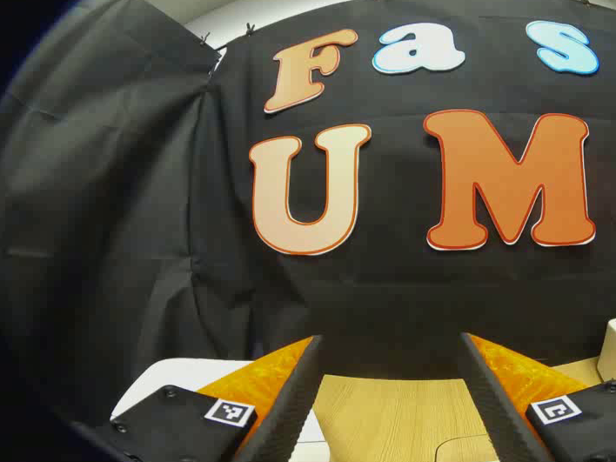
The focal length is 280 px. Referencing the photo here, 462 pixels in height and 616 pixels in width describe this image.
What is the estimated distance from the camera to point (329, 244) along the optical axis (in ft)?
1.950

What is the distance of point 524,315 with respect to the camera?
1.424 ft

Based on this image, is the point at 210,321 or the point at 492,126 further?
the point at 210,321

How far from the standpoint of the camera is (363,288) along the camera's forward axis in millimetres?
574

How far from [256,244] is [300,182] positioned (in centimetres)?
23.2

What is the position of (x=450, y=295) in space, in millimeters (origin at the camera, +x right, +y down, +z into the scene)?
(275, 151, 487)

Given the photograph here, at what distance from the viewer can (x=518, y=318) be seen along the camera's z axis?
17.31 inches

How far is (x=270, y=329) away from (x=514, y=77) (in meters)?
0.972

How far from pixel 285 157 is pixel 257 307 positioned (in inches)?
19.04

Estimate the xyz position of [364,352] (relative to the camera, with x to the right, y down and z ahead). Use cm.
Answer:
(11.7, 33.5, 60.4)

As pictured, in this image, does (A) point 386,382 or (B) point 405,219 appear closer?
(B) point 405,219

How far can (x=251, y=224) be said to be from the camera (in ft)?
2.474

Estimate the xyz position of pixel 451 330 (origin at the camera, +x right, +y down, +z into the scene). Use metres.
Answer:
(0.291, 0.248, 0.500)

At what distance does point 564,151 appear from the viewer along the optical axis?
35.7 cm

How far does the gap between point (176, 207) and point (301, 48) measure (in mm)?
689

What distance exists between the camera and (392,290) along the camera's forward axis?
544 millimetres

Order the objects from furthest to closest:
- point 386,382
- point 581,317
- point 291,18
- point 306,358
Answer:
1. point 291,18
2. point 386,382
3. point 581,317
4. point 306,358

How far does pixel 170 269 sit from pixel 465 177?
82.2 cm

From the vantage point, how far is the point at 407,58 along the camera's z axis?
53.0 centimetres

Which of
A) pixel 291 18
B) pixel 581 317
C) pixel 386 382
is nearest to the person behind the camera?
pixel 581 317

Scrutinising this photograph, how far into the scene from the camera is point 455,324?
0.492 meters

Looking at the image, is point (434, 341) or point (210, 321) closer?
point (434, 341)

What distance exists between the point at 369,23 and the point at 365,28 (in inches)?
1.17
